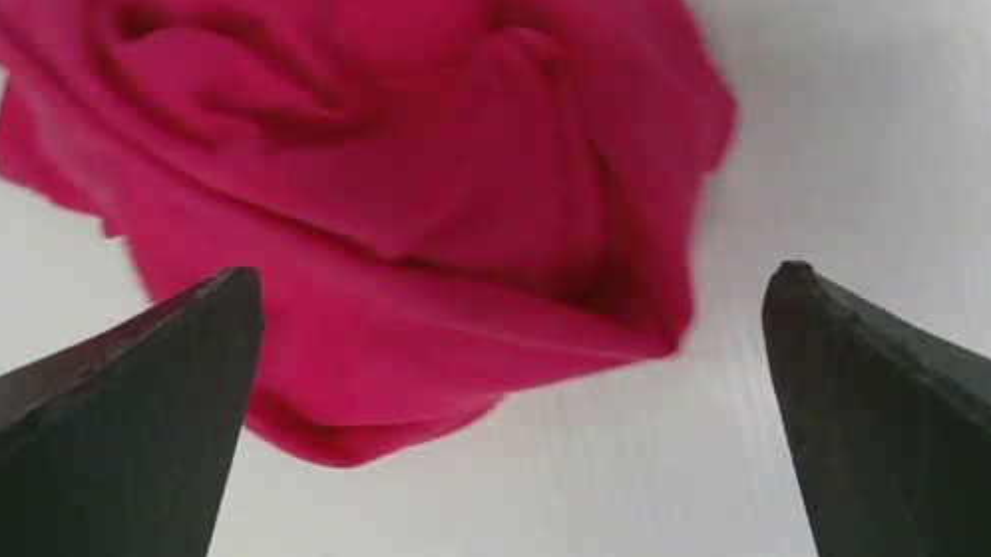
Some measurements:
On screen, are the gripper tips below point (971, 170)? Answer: yes
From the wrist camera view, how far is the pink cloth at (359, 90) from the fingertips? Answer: 8.9 cm
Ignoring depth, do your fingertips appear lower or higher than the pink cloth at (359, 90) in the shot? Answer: lower
